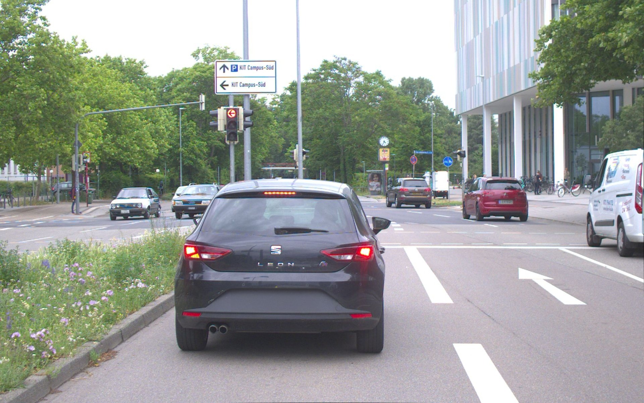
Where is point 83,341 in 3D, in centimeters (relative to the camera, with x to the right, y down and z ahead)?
(-183, 110, 888)

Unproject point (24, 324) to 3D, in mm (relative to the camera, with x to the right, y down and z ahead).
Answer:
(-2478, 1060, 9657)

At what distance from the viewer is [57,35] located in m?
59.9

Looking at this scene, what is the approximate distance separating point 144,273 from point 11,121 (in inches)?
1927

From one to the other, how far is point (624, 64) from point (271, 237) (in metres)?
30.3

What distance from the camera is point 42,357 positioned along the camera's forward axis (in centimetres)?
806

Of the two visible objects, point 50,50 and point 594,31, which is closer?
point 594,31

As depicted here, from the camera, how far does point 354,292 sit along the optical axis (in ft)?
28.7

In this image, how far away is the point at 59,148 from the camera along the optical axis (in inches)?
2999

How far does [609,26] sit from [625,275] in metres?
18.5

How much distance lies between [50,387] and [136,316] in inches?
132

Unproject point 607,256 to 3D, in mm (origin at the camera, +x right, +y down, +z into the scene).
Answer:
(5291, 1073, 21159)

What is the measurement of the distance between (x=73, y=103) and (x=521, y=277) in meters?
51.2

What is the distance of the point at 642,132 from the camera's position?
213 ft

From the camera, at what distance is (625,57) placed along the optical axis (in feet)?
122

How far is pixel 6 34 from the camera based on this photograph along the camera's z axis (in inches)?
2401

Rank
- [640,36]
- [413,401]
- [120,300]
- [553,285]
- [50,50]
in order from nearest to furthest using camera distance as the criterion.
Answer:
1. [413,401]
2. [120,300]
3. [553,285]
4. [640,36]
5. [50,50]

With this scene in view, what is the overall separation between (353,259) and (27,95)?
179ft

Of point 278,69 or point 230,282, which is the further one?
point 278,69

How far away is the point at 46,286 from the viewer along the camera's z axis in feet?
40.5

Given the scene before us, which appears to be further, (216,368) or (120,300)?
(120,300)

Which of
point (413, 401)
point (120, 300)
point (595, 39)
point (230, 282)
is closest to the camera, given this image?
point (413, 401)

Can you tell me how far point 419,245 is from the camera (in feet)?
77.3
